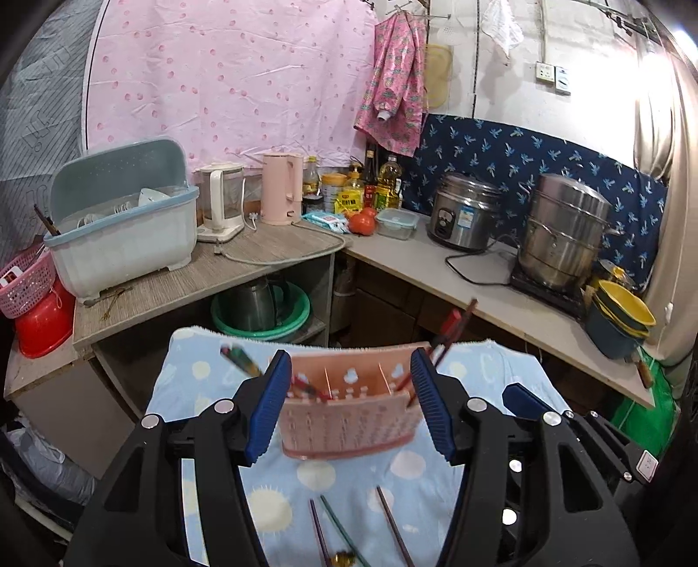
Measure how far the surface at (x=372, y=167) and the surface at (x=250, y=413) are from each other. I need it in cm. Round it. 117 cm.
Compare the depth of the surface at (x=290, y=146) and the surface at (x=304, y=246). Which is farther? The surface at (x=290, y=146).
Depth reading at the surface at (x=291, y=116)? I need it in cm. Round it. 86 cm.
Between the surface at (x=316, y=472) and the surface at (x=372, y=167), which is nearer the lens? The surface at (x=316, y=472).
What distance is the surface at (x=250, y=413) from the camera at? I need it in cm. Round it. 8 cm.
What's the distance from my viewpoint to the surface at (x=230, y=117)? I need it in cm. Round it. 69 cm.
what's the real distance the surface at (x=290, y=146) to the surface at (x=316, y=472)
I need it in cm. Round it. 103 cm.
